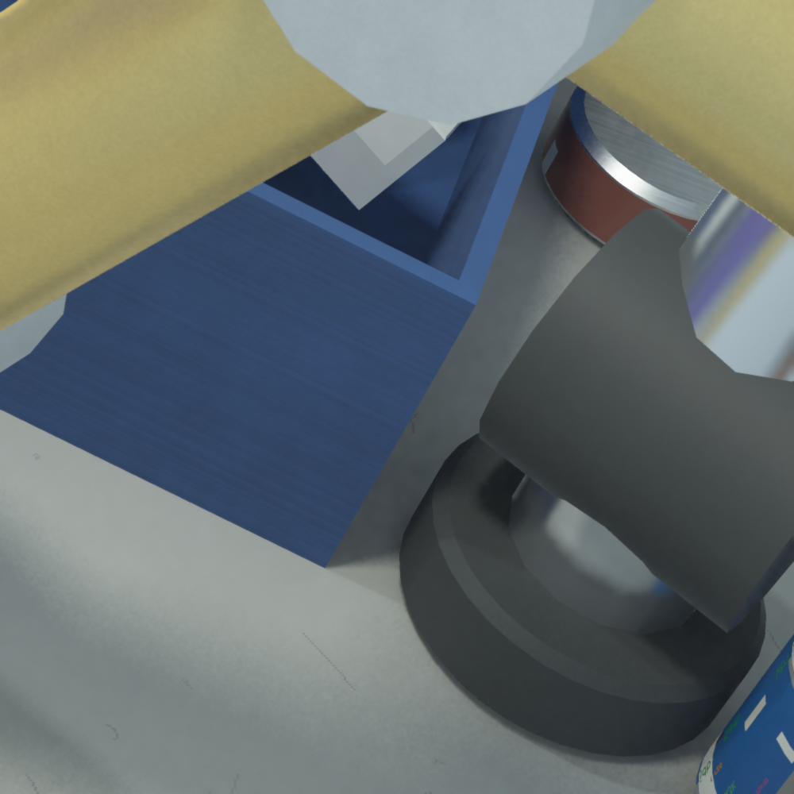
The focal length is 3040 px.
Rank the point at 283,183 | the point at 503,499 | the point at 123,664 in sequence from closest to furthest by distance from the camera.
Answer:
the point at 123,664 < the point at 503,499 < the point at 283,183

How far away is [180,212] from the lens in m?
0.69

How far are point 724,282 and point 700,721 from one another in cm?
15.4

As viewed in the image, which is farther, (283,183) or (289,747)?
(283,183)

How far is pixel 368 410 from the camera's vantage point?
3.059 ft

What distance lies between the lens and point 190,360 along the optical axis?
3.074ft

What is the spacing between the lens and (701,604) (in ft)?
3.04

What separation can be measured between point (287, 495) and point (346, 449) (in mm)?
29

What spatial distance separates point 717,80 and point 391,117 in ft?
1.35

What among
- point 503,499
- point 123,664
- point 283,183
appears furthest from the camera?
point 283,183

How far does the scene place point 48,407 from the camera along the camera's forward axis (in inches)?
37.83

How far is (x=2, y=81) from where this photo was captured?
68.1cm

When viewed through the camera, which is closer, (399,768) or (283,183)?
(399,768)

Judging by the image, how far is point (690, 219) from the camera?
1.14 meters

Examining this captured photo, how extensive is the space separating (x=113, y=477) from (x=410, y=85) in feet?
1.27

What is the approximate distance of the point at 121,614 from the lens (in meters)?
0.92

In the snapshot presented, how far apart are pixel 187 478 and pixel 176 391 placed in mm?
34

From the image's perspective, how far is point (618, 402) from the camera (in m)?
0.90

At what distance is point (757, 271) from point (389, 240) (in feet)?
0.78

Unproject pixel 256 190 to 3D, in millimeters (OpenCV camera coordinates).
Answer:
(-42, -61, 897)

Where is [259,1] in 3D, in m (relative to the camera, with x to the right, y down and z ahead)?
(-0.028, -0.082, 0.628)

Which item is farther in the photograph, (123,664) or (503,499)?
(503,499)

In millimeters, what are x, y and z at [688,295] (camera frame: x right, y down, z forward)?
(87, -30, 909)
